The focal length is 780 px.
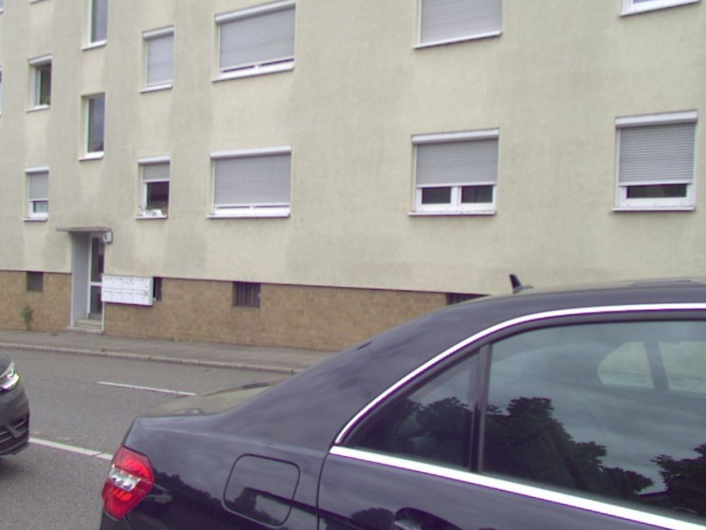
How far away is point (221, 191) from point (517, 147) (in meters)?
6.62

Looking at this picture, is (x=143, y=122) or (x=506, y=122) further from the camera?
(x=143, y=122)

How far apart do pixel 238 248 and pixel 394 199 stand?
149 inches

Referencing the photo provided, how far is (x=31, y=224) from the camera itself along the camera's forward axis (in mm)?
20295

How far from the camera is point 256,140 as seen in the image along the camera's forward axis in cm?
1614

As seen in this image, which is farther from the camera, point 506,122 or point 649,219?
point 506,122

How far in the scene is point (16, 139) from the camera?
817 inches

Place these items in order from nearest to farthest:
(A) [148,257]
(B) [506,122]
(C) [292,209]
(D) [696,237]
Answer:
(D) [696,237], (B) [506,122], (C) [292,209], (A) [148,257]

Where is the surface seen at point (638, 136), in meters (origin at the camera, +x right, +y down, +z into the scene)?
(4.24, -1.89, 12.36)

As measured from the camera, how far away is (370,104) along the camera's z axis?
14676 mm

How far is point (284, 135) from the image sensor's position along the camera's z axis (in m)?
15.7

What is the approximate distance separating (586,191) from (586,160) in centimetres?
48

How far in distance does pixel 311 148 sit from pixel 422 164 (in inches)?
95.2

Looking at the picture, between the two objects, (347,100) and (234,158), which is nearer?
(347,100)

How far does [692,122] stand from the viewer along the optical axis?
11968 mm

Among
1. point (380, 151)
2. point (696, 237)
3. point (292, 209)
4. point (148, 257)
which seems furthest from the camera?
point (148, 257)

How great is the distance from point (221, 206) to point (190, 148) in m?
1.55

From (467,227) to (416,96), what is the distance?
250 cm

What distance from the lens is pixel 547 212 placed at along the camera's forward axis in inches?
507

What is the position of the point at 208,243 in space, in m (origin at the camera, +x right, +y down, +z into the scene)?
(-3.16, -0.44, 16.80)

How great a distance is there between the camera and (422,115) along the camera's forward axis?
1414cm

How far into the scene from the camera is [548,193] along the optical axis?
12896 millimetres

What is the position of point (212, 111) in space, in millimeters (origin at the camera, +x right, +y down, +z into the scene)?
(-3084, -3268, 16826)
